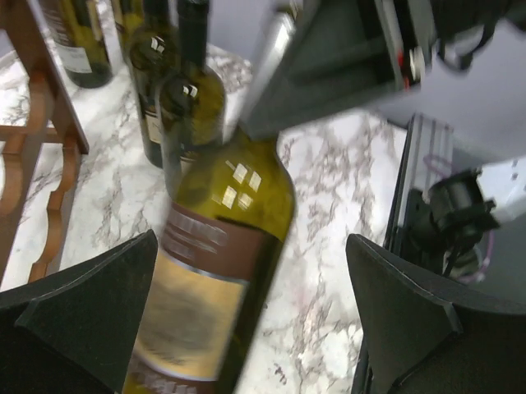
Suppose the fingertips of the gripper sit at the origin. Along the camera axes, x right, y down, z forward, where is the labelled bottle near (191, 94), in centimetres? Answer: (-6.7, -12.4, 16.9)
